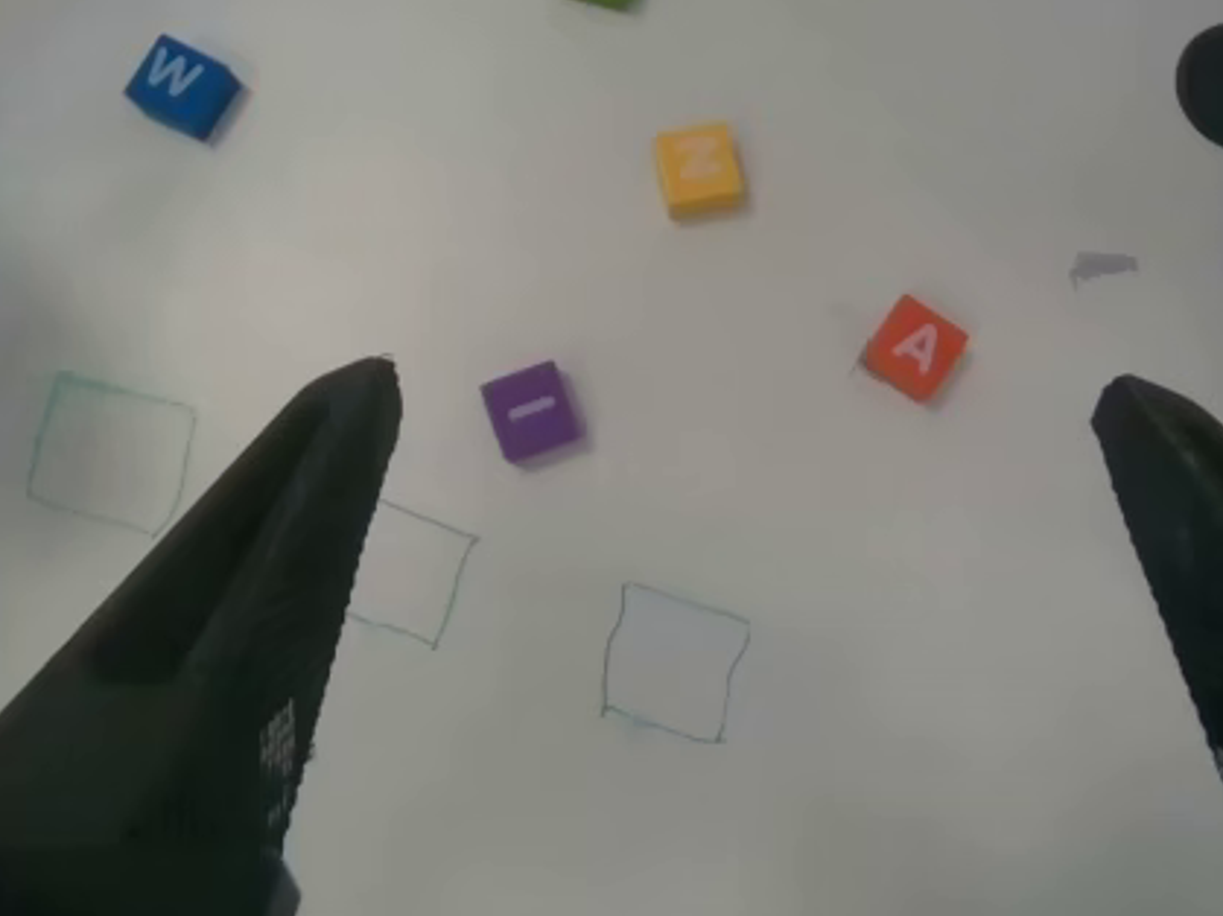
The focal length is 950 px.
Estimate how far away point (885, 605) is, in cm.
36.2
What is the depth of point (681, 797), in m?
0.35
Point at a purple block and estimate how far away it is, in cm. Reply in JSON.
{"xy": [526, 398], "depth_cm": 35.3}
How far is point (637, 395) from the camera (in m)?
0.37
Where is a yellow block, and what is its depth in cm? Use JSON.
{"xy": [696, 153], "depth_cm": 36.8}
